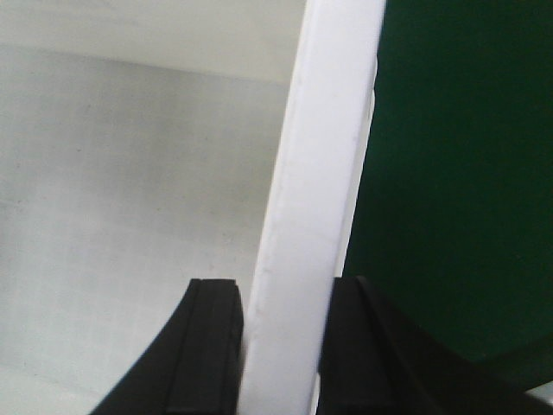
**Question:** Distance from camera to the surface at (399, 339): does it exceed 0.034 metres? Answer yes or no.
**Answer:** Yes

